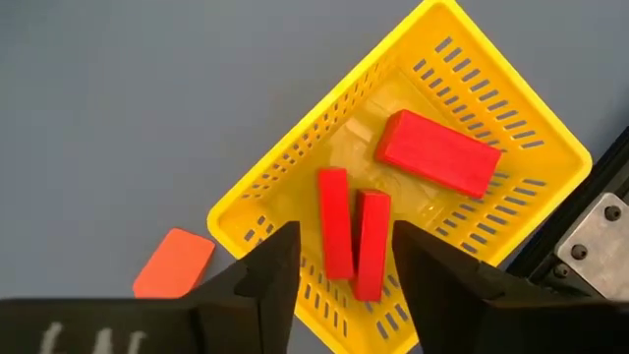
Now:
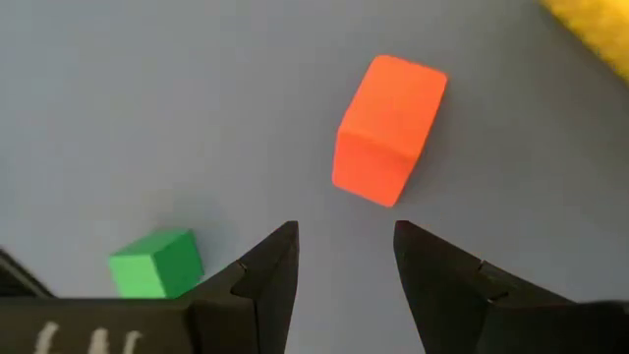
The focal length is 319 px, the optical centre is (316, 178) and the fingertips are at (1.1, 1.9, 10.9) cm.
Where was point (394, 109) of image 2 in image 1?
[175, 268]
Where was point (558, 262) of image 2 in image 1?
out of view
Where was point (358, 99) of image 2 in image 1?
[151, 261]
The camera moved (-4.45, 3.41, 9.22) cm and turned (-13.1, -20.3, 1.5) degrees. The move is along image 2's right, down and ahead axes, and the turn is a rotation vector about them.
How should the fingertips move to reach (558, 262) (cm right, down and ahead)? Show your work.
In image 1: out of view, so can't triangulate
Depth by eye ≈ 13.0 cm
Right of the camera ≈ 10.0 cm
Down from the camera ≈ 3.5 cm
Offset = (right, down, depth) - fingertips = (10.0, 3.5, 13.0) - (1.1, 1.9, 10.9) = (8.9, 1.6, 2.1) cm
Between the fingers? no
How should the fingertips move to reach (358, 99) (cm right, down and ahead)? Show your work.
In image 1: (151, 261)
Lens distortion: small
Without the rotation = (151, 261) rotated by (13.1, 20.3, -1.5) degrees = (281, 183)
Parallax in y = 183 - 99 = 84 px
Pixels from centre = 183 - 178 = 5 px
Depth = (focal length * move down - pixels from centre * move ahead) / parallax = (319 * 3.41 - 5 * 9.22) / 84 = (1087.79 - 46.1) / 84 = 1041.69 / 84 = 12.4 cm
Right of the camera = (x - centre x) * depth / focal length = (358 - 316) * 12.4 / 319 = 1.6 cm
Down from the camera = (y - centre y) * depth / focal length = (99 - 178) * 12.4 / 319 = -3.1 cm
Offset = (right, down, depth) - fingertips = (1.6, -3.1, 12.4) - (1.1, 1.9, 10.9) = (0.5, -5.0, 1.5) cm
Between the fingers? no
